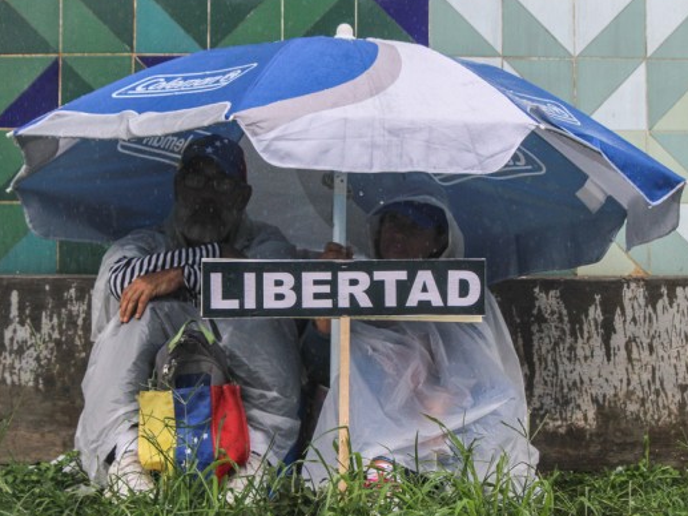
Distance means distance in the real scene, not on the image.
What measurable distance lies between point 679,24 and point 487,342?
6.08 feet

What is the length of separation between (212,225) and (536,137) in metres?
1.18

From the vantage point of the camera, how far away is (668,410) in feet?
16.2

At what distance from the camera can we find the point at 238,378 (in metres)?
4.19

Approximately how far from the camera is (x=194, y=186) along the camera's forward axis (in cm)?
427

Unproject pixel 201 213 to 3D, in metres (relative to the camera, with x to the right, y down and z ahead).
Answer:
(-0.51, -0.16, 4.30)

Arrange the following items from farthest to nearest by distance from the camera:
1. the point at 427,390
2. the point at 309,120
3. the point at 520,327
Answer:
1. the point at 520,327
2. the point at 427,390
3. the point at 309,120

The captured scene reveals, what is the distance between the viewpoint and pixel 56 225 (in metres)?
4.44

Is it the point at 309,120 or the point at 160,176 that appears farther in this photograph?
the point at 160,176

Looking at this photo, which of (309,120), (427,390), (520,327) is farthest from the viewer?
(520,327)

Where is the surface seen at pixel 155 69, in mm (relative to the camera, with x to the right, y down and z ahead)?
(-635, -633, 4065)

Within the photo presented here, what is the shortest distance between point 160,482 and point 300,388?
922 millimetres

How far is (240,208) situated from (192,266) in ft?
1.10

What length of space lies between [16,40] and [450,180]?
6.46ft

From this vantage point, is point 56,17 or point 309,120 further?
point 56,17

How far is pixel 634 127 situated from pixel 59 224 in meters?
2.43

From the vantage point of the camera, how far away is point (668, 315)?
496 centimetres

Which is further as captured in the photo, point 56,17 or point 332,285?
point 56,17

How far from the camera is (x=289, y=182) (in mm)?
4723

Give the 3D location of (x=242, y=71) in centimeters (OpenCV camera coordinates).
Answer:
(-31, -58, 374)

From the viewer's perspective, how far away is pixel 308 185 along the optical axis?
4.71 m

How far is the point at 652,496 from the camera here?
395cm

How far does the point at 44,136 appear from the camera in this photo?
3.91 m
